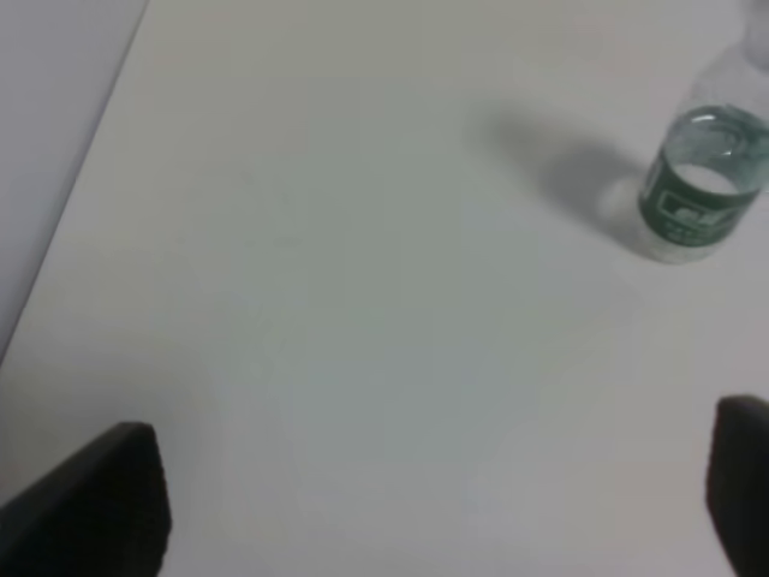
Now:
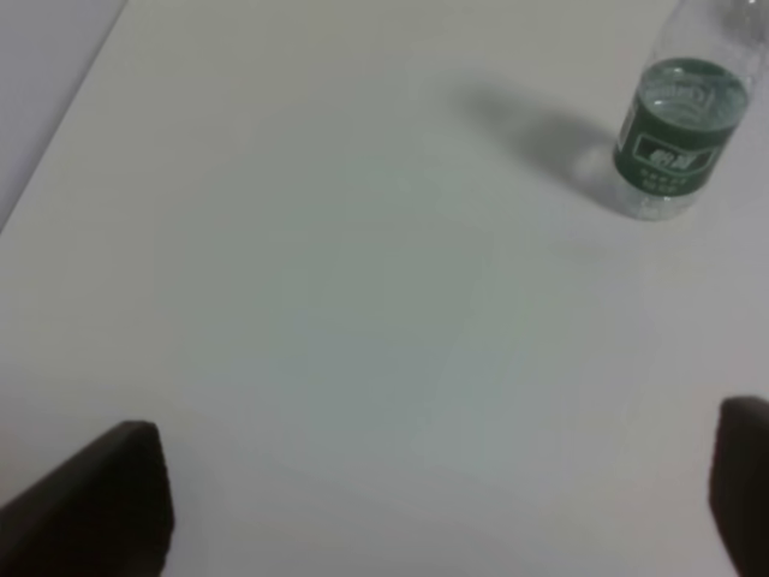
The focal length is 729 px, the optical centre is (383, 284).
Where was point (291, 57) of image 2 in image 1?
[304, 77]
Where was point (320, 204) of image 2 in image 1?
[336, 250]
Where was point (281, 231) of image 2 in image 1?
[298, 280]
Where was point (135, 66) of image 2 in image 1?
[146, 91]
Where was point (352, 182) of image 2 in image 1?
[369, 223]
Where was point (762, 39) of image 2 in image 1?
out of view
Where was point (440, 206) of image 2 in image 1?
[458, 249]
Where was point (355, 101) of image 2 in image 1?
[370, 128]
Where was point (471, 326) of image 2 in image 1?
[489, 387]
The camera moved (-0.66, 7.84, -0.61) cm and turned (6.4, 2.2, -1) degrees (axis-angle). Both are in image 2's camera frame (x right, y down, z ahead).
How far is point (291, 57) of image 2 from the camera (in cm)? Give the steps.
Match in image 1: (304, 77)
Lens distortion: small
Without the rotation = (304, 77) rotated by (-6.4, -2.2, 1) degrees = (281, 160)
Disparity in y = 160 − 57 = 103 px
Pixels from centre = 160 − 284 = -124 px
Depth = (focal length × move down − pixels from centre × move ahead) ÷ disparity = (729 × 7.84 − (-124) × (-0.61)) ÷ 103 = (5715.36 − 75.64) ÷ 103 = 5639.72 ÷ 103 = 54.8 cm
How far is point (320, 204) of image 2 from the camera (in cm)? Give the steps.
Match in image 1: (336, 250)
Lens distortion: small
Without the rotation = (336, 250) rotated by (-6.4, -2.2, 1) degrees = (308, 330)
Disparity in y = 330 − 204 = 126 px
Pixels from centre = 330 − 284 = 46 px
Depth = (focal length × move down − pixels from centre × move ahead) ÷ disparity = (729 × 7.84 − 46 × (-0.61)) ÷ 126 = (5715.36 − (-28.06)) ÷ 126 = 5743.42 ÷ 126 = 45.6 cm
